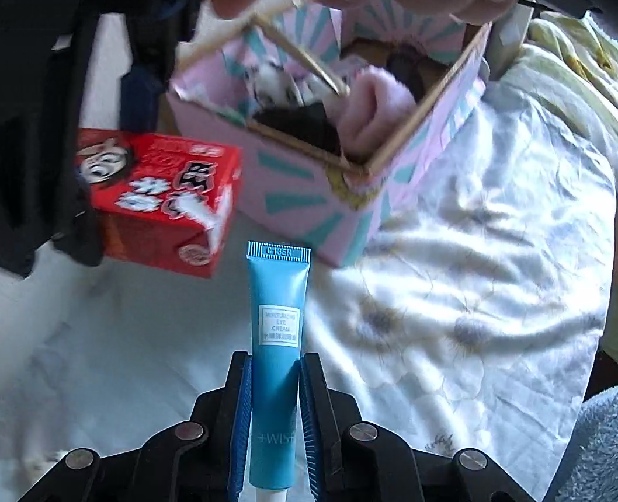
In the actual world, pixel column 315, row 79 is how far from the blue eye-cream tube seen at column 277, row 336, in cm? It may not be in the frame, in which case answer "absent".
26.2
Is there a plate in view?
nope
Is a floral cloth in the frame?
yep
